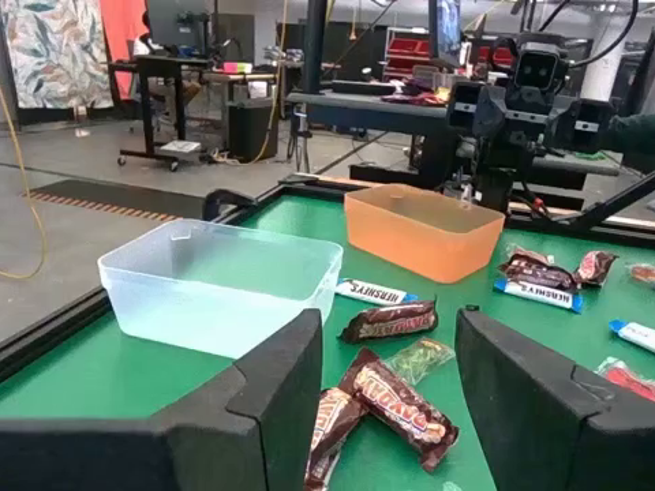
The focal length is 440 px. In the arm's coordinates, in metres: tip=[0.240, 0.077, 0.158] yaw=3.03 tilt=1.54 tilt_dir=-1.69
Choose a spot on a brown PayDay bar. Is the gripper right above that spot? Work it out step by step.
Brown PayDay bar: pixel (393, 401)
Where the gripper would land: below the picture
Error right in the picture ≈ 0.029 m
Error up in the picture ≈ 0.142 m
Picture right, in the arm's axes = (cos(yaw), sin(yaw)) = (cos(3.03), sin(3.03)) = (-0.994, 0.111)
Picture up, in the arm's axes = (-sin(yaw), cos(yaw)) = (-0.111, -0.994)
Move = error right * picture right + error up * picture up = 0.029 * (-0.994, 0.111) + 0.142 * (-0.111, -0.994) = (-0.045, -0.138) m
New position = tip + move = (0.240, 0.077) + (-0.045, -0.138) = (0.195, -0.061) m
Distance to move = sqrt((-0.045)^2 + (-0.138)^2) = 0.145 m
Lined up (within 0.02 m)? 0.145 >= 0.02, so no
